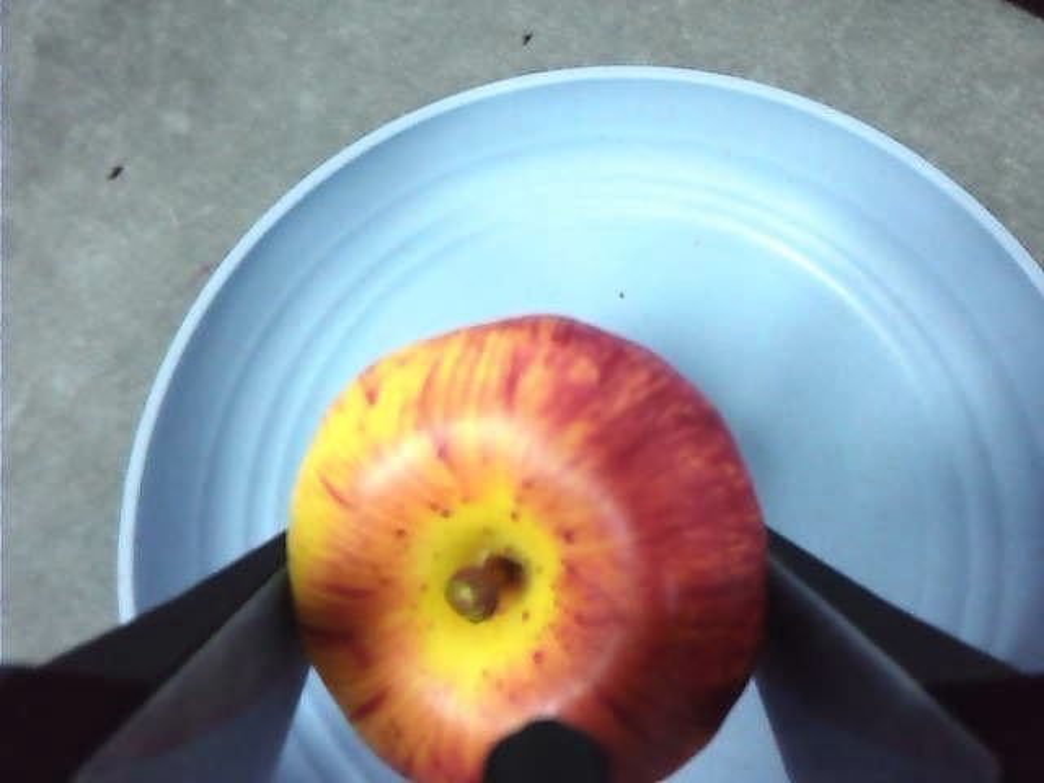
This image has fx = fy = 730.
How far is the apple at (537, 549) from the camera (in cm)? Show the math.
Real size ≈ 6.2 cm
Edges: (289, 549), (764, 549)
Size in the image = 764 − 289 = 475 px
Depth = focal length × real size ÷ size in the image = 730 × 6.2 ÷ 475 = 9.5 cm
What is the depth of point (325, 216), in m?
0.170
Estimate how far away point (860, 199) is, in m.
0.169
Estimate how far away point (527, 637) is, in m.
0.086
